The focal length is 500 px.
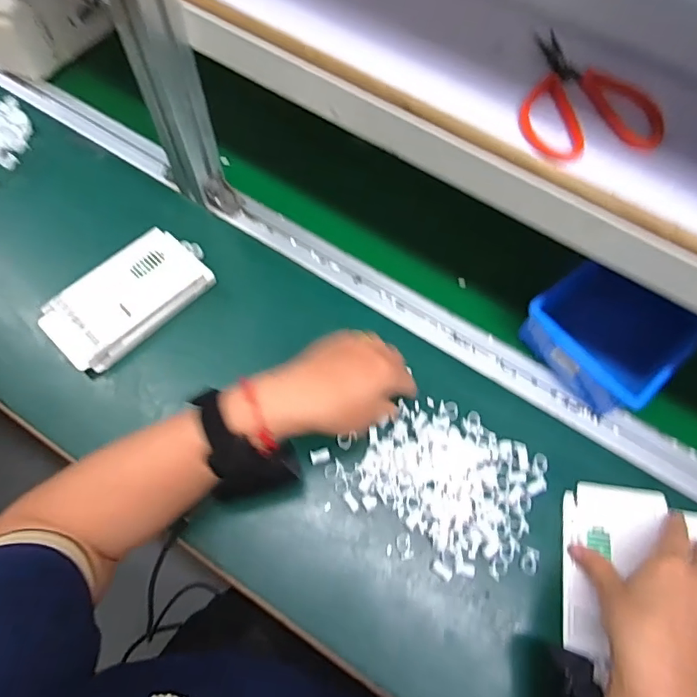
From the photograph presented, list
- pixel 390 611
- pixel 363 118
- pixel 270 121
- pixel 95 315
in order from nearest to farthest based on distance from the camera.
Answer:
1. pixel 390 611
2. pixel 95 315
3. pixel 363 118
4. pixel 270 121

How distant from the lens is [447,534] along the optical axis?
1.463 ft

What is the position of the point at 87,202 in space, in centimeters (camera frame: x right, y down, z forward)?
(-31.0, -17.4, 59.3)

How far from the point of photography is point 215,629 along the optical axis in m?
0.466

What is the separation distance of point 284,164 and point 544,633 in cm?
58.3

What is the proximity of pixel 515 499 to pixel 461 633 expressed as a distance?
12.3cm

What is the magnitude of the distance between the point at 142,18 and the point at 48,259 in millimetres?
285

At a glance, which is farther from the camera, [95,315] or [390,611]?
[95,315]

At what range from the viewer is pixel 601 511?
460 millimetres

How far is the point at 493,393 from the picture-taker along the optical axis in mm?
526

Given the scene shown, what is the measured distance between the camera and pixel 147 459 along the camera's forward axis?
367 millimetres

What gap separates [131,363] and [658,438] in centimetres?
53.8

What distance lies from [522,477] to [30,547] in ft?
1.290

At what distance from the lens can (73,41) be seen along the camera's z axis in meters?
0.652

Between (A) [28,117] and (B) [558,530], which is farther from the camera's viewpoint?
(A) [28,117]

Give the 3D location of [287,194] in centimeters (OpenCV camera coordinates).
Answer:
(-8.1, -20.4, 66.2)

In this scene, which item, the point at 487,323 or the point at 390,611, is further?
the point at 487,323

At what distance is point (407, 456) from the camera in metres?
0.467

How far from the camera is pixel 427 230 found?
0.655 m

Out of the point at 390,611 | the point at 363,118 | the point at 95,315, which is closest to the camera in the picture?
the point at 390,611

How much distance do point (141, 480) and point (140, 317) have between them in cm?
19.4

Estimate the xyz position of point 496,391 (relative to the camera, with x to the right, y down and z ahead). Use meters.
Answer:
(0.156, 0.045, 0.525)

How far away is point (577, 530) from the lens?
1.503 ft
